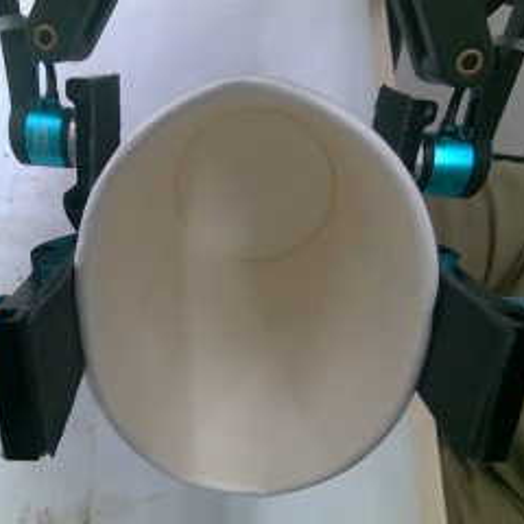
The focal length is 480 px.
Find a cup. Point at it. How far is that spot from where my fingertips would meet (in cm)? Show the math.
Where the fingertips would meet: pixel (237, 293), depth ≈ 11.4 cm
Cup: pixel (256, 295), depth ≈ 12.8 cm
Ahead = object depth − fingertip depth = 12.8 − 11.4 = 1.4 cm
Right of the fingertips ≈ 0.6 cm
Down from the fingertips ≈ 0.2 cm
Total distance = √(ahead² + right² + down²) = √(1.4² + 0.6² + 0.2²) = 1.5 cm
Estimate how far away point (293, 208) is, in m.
0.131
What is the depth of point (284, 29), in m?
0.268
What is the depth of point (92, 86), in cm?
11.6
